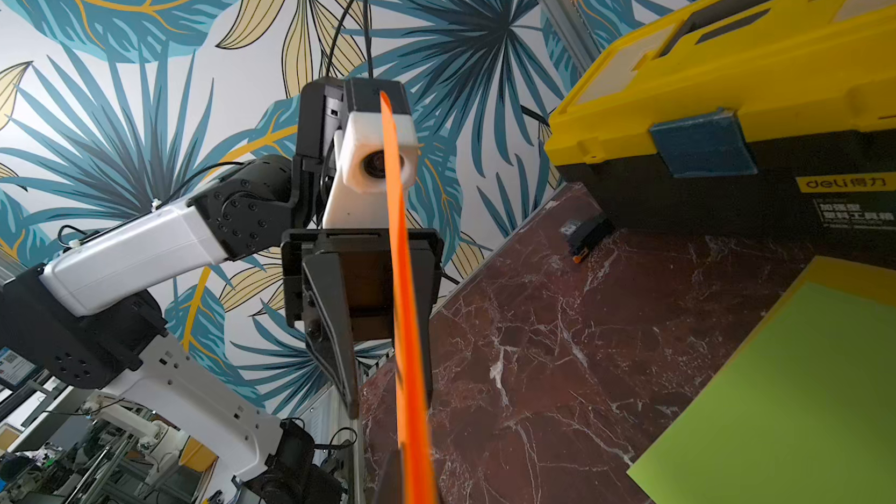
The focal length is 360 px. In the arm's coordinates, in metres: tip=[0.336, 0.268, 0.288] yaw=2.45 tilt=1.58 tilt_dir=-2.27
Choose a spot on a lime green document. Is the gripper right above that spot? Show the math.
Lime green document: at (787, 470)
Where the gripper would land: below the picture
Offset right in the picture ≈ 0.110 m
Offset up in the picture ≈ 0.099 m
Picture right, in the arm's axes = (cos(yaw), sin(yaw)) = (cos(2.45), sin(2.45)) = (-0.770, 0.638)
Picture up, in the arm's axes = (-sin(yaw), cos(yaw)) = (-0.638, -0.770)
Move = offset right × picture right + offset up × picture up = 0.110 × (-0.770, 0.638) + 0.099 × (-0.638, -0.770) = (-0.148, -0.006) m
Goal = tip + move = (0.336, 0.268) + (-0.148, -0.006) = (0.188, 0.262) m
Length of the move = √((-0.148)² + (-0.006)²) = 0.148 m
Lined up (within 0.02 m)? 0.148 ≥ 0.02, so no
